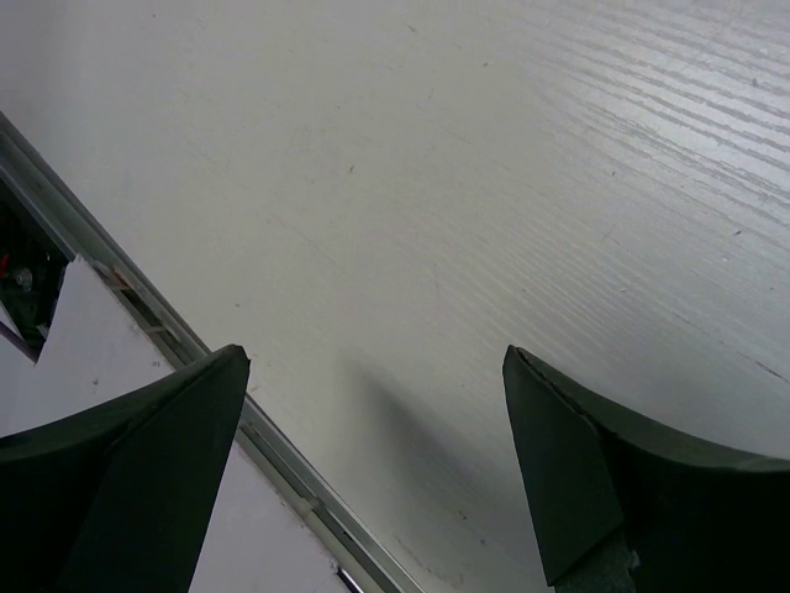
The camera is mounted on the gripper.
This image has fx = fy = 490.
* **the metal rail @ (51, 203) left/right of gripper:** left
